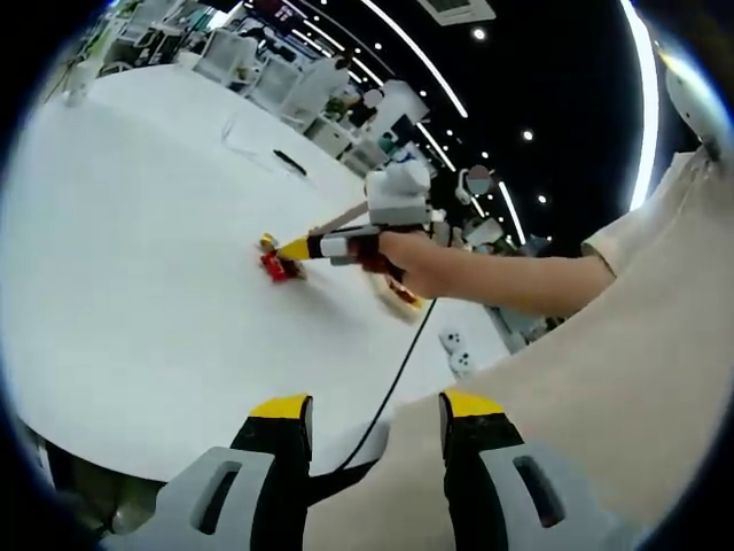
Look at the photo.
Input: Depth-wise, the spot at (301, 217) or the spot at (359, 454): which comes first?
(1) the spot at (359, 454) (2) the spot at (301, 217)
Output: (1) the spot at (359, 454)
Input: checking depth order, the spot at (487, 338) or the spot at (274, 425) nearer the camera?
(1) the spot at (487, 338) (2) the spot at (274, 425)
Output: (2) the spot at (274, 425)
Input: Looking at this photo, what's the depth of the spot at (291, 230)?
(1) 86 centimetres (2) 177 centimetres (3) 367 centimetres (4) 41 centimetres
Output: (4) 41 centimetres
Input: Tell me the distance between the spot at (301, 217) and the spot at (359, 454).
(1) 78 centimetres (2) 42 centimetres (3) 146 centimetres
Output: (2) 42 centimetres
